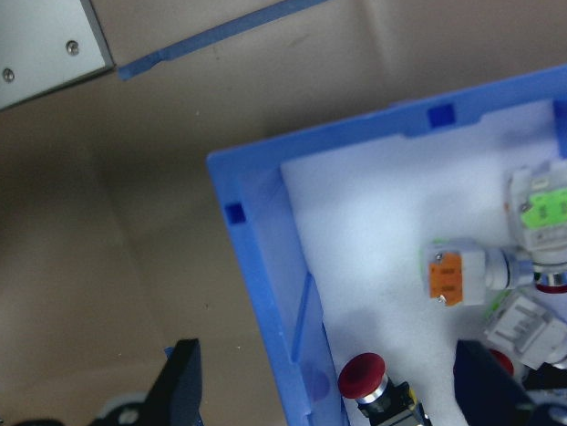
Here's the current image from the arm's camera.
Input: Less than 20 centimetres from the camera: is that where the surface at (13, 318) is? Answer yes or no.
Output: no
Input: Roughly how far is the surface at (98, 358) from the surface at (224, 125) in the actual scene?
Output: 24.3 centimetres
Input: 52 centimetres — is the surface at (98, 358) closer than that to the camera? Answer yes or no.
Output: yes
